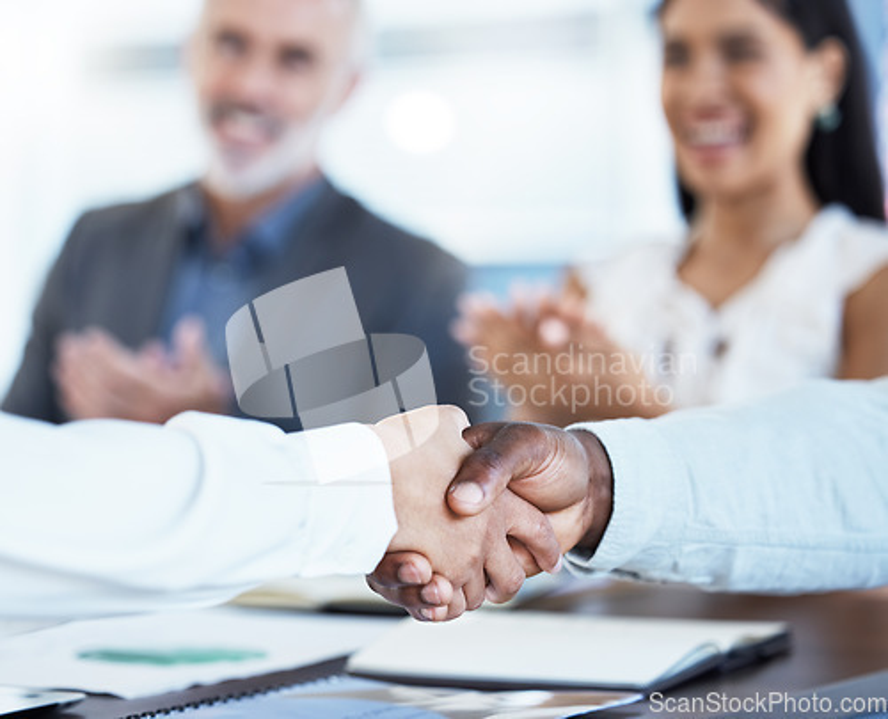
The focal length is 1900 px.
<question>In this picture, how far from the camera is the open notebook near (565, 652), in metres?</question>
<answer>I'd say 1.182 metres.</answer>
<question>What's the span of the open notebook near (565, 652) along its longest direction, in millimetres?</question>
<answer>270 millimetres.</answer>
